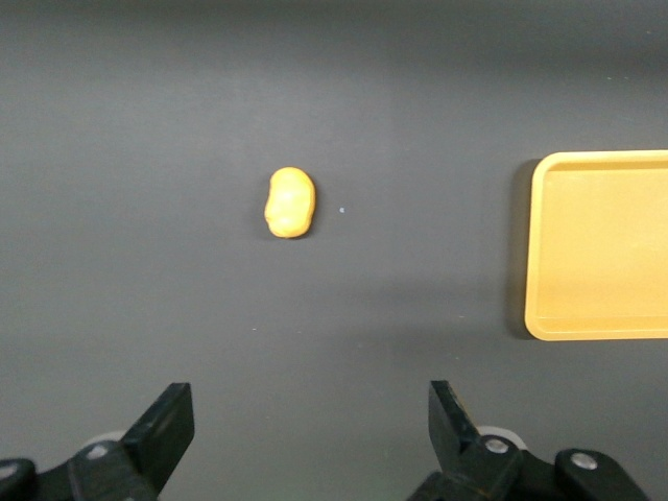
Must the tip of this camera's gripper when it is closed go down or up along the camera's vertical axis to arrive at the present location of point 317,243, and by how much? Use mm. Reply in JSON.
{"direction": "up", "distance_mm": 79}

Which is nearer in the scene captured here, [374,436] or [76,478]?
[76,478]

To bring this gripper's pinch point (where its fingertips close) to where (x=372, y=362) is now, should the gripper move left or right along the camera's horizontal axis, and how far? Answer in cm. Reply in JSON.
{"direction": "right", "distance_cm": 6.3}

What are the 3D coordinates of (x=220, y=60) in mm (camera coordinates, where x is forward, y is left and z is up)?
(545, 158, 264)

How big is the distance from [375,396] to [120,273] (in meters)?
0.42

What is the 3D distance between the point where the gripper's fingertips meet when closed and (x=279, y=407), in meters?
0.50

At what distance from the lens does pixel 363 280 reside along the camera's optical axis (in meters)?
0.59

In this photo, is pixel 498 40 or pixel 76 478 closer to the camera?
pixel 76 478

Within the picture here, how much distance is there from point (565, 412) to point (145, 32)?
82.6 cm

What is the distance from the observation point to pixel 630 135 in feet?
1.82

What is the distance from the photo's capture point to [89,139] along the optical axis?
0.56 m

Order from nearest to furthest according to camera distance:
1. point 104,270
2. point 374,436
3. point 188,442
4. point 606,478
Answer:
point 606,478
point 188,442
point 104,270
point 374,436

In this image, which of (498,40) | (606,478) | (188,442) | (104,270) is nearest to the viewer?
(606,478)

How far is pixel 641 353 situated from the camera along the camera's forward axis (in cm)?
60.9

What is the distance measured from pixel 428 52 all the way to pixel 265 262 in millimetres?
367

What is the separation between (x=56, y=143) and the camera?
56.3 centimetres

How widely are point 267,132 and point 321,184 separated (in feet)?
0.34

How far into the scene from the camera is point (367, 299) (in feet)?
1.96

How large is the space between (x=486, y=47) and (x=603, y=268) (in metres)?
0.35

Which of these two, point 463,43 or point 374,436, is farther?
point 374,436

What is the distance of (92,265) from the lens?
59.1 centimetres

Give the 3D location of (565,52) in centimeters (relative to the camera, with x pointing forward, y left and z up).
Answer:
(54.0, -30.7, 27.3)

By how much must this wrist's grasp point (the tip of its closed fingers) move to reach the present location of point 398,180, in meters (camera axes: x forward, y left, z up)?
(0.405, -0.096, 0.168)

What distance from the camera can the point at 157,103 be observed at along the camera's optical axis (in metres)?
0.55

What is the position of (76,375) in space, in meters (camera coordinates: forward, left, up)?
(0.620, 0.403, -0.186)

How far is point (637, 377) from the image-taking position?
615 millimetres

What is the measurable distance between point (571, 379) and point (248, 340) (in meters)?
0.50
